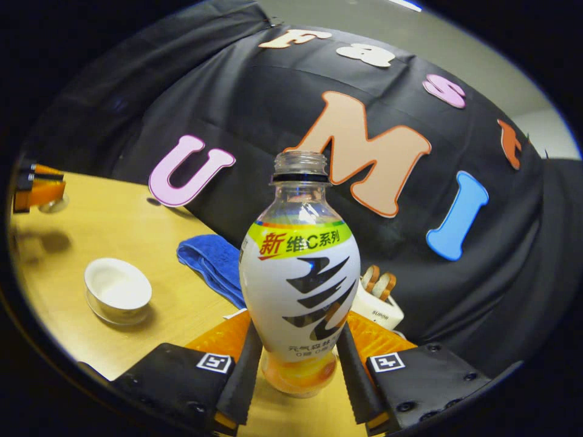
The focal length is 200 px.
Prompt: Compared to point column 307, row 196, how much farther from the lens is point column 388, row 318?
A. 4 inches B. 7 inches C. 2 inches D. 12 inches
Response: B

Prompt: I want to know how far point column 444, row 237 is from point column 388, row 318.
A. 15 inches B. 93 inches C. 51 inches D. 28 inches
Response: A

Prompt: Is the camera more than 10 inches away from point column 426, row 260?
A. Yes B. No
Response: A

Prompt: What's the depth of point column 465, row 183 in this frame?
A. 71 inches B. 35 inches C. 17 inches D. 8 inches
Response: C

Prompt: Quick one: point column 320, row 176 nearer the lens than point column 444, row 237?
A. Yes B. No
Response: A

